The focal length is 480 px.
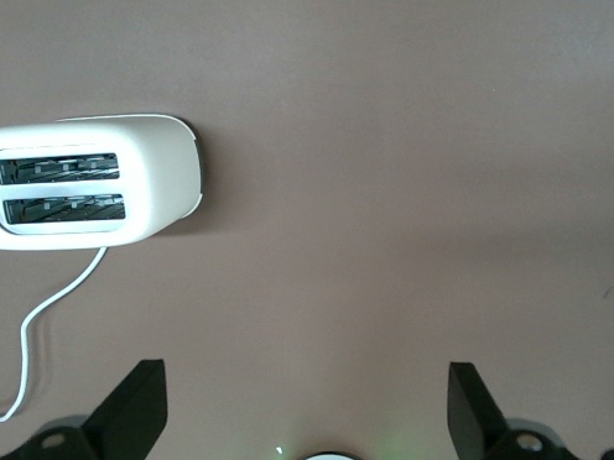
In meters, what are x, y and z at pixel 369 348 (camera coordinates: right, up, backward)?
(0.089, -0.167, -0.682)

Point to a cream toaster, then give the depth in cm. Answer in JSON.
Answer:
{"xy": [67, 181], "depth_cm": 51.1}

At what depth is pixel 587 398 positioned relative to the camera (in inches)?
26.26

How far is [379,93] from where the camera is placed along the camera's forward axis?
592 mm

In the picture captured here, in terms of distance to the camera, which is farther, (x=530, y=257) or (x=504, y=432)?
(x=530, y=257)

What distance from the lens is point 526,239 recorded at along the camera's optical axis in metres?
0.618

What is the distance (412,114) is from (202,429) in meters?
0.554

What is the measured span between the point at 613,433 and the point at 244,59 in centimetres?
73.4

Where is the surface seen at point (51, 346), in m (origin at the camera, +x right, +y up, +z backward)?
(-0.375, -0.171, -0.734)

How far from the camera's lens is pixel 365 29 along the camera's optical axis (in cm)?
57.4

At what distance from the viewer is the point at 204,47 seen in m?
0.601

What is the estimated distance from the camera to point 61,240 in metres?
0.516

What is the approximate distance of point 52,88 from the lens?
635 mm

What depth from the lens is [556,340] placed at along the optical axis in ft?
2.131

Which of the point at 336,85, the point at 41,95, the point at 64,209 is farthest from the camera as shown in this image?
the point at 41,95

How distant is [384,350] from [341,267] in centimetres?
13.7

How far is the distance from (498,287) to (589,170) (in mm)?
193
